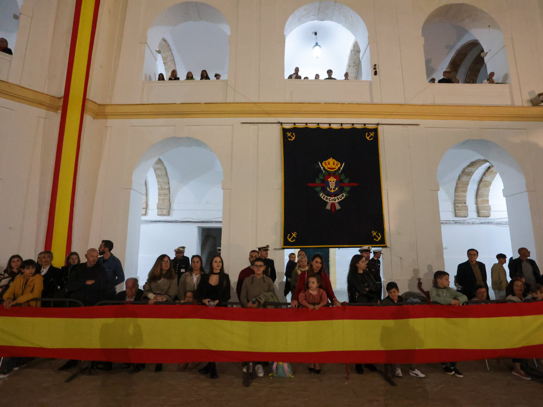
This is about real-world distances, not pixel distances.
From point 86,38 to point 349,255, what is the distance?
9.35 m

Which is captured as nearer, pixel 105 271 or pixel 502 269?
pixel 105 271

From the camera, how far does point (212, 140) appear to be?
7.32m

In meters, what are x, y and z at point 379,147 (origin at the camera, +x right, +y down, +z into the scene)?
(2.36, -1.22, 7.25)

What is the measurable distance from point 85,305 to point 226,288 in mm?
1861

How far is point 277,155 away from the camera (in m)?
7.20

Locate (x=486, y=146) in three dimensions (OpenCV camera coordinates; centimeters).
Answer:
(489, -130, 759)

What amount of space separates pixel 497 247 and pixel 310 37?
8922 millimetres

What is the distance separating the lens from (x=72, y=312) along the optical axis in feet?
12.9

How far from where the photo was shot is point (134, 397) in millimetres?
3482

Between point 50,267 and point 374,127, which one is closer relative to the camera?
point 50,267

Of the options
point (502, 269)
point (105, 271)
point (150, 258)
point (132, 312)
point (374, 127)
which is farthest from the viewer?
point (150, 258)

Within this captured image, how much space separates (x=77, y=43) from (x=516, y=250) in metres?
10.4

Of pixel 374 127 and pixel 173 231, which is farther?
pixel 173 231

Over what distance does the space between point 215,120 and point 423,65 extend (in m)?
4.93

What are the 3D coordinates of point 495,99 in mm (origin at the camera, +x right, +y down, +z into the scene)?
(5101, -2361, 7599)

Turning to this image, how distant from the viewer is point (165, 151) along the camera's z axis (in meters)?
7.84

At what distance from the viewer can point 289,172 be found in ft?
23.3

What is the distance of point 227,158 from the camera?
7.21 m

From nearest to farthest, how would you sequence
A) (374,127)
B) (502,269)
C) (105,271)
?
(105,271)
(502,269)
(374,127)

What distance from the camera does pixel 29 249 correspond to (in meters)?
6.29

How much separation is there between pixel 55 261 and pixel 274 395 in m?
4.78

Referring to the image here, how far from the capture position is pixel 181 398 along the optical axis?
3462 millimetres
